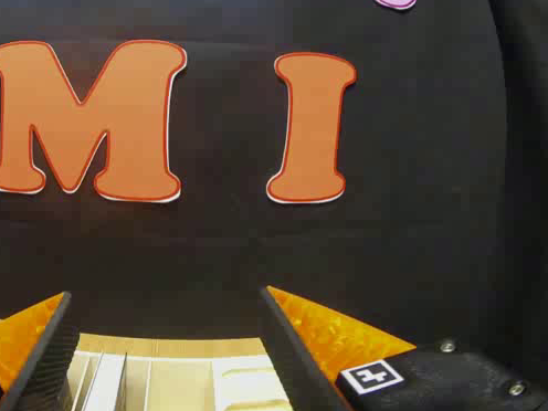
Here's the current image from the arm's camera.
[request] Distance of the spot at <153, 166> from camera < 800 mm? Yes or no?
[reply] yes
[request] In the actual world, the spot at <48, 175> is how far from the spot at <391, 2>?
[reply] 806 mm
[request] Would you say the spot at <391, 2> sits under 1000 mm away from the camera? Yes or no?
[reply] yes
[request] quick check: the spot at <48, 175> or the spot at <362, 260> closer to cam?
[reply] the spot at <48, 175>
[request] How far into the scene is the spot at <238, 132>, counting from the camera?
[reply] 594 mm
